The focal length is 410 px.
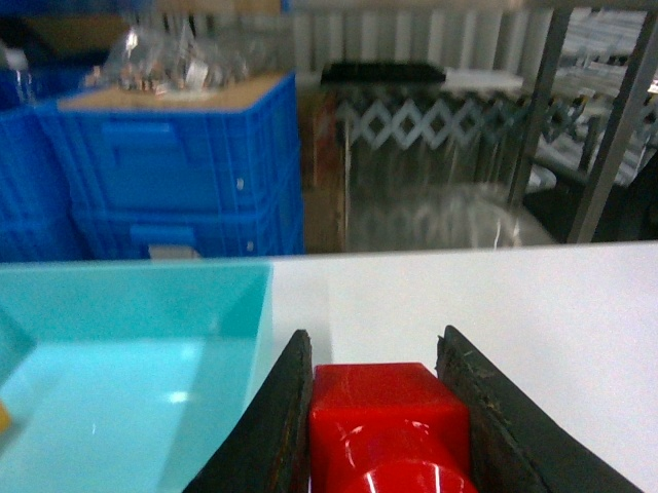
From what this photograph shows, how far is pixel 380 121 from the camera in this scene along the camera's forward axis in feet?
4.849

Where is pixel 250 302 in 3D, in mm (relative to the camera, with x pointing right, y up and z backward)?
(-89, -49, -438)

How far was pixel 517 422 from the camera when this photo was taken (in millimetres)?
69

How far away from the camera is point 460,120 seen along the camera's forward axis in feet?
4.854

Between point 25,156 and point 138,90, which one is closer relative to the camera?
point 25,156

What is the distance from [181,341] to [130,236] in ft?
0.967

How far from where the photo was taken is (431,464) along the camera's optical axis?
0.068 meters

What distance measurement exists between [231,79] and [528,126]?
91.8 centimetres

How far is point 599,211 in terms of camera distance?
3.258ft

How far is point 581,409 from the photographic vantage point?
0.404m

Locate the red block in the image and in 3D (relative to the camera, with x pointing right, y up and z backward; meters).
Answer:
(386, 425), at (0.010, -0.032, -0.077)

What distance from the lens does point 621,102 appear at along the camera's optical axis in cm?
89.4

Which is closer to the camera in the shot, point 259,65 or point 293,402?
point 293,402

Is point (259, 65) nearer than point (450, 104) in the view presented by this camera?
Yes

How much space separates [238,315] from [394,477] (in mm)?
397

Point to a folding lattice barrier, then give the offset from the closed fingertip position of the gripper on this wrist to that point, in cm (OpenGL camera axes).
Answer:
(432, 135), offset (34.5, 46.2, -139.5)

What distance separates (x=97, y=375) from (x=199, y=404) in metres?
0.122

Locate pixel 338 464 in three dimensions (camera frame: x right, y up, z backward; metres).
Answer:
(0.001, -0.036, -0.071)

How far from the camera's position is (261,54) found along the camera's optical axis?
85.0 cm
